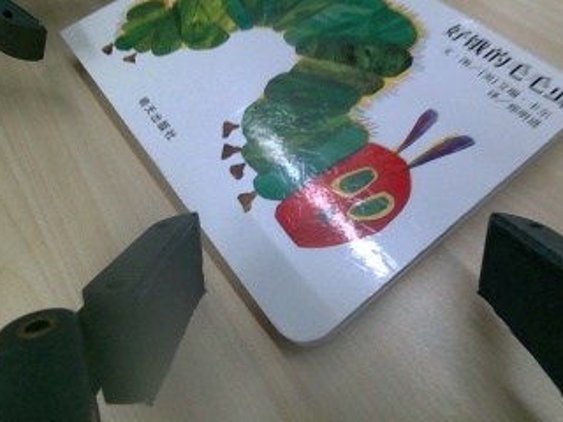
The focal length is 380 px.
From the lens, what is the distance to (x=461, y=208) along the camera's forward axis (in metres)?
0.111

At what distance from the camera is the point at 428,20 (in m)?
0.148

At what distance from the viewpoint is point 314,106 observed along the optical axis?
13.7 centimetres

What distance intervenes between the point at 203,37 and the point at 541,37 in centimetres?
14.0

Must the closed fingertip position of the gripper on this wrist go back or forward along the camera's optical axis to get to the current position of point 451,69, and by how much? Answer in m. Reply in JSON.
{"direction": "forward", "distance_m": 0.024}

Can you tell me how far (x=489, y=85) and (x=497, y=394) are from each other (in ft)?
0.327

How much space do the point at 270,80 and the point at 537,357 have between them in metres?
0.122

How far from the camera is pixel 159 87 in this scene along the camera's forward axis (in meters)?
0.157

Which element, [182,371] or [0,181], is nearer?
[182,371]

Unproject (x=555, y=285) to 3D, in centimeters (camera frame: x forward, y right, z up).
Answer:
(6.5, 5.0, -1.4)

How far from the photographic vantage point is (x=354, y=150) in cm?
12.6

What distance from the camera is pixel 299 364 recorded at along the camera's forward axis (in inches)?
4.18

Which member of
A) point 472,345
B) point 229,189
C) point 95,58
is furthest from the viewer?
point 95,58

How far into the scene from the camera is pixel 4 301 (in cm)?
13.4

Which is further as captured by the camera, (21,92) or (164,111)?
(21,92)

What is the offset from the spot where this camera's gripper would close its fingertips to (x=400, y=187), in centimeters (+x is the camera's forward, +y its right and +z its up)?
(0.6, 2.1, 1.6)

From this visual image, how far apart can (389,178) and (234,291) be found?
0.060m

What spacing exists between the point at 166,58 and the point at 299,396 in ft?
0.459

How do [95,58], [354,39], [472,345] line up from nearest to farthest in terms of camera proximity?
[472,345], [354,39], [95,58]

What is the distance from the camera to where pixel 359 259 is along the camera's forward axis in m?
0.110

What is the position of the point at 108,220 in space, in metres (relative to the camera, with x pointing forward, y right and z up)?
(0.142, -0.062, -0.004)

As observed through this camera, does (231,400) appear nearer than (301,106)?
Yes

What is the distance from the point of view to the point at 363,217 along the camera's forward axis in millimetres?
115

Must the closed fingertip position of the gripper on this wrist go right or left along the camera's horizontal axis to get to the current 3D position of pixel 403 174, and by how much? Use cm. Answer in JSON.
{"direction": "right", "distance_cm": 2.2}

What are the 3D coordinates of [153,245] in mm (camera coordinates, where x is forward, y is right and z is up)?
(78, -25, -7)

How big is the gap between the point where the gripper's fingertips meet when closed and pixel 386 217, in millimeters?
17

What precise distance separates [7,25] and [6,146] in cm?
5.1
